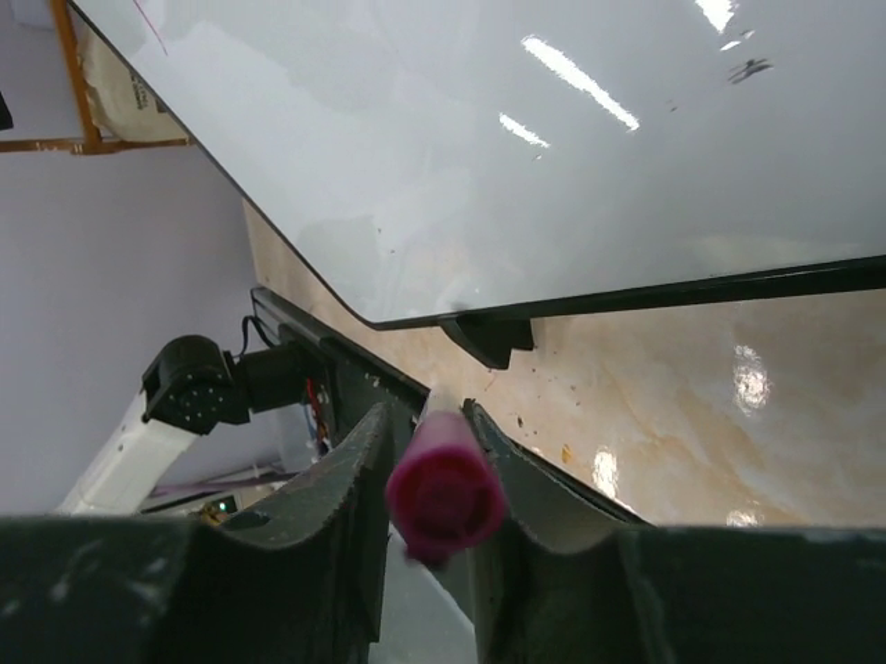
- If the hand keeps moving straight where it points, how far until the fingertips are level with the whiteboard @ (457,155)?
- 3.5cm
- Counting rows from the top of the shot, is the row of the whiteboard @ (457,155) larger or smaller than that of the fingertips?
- smaller
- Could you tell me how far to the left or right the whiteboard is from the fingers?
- right 0.7cm
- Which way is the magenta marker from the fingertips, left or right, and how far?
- right 0.4cm
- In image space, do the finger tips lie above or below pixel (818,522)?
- above
